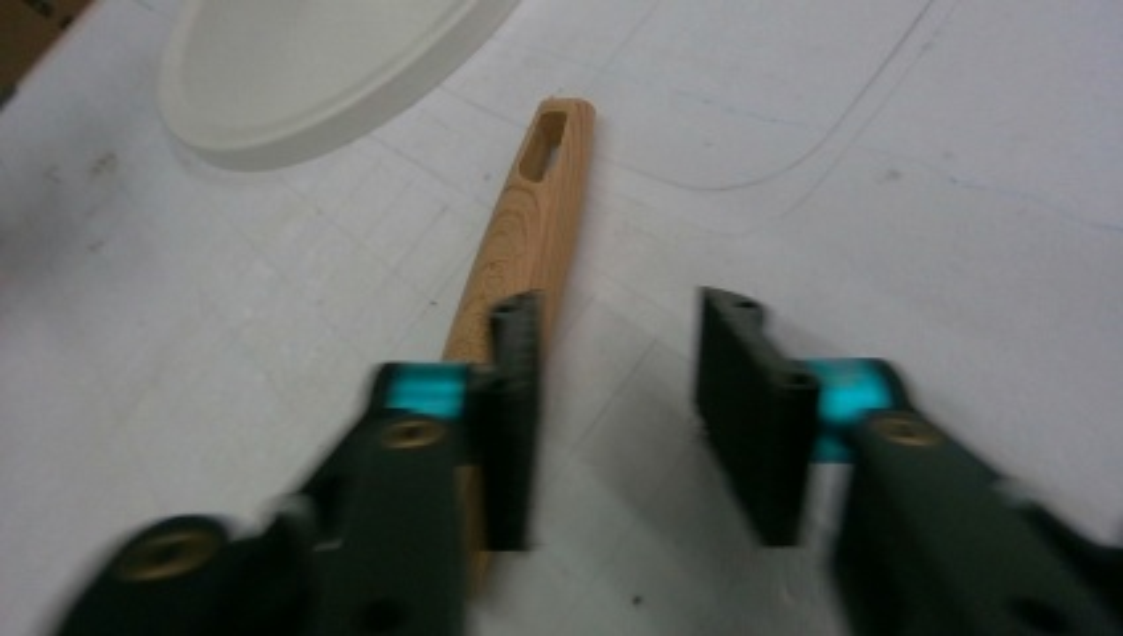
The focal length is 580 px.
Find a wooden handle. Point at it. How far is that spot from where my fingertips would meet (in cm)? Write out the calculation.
Where the fingertips would meet: at (606, 351), depth ≈ 11.2 cm
Wooden handle: at (525, 258), depth ≈ 12.6 cm
Forward = object depth − fingertip depth = 12.6 − 11.2 = 1.4 cm
Right of the fingertips ≈ -1.6 cm
Down from the fingertips ≈ -1.9 cm
Distance = √(forward² + right² + down²) = √(1.4² + (-1.6)² + (-1.9)²) = 2.9 cm
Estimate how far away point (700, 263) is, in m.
0.13
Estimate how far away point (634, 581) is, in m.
0.11
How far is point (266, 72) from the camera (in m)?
0.22
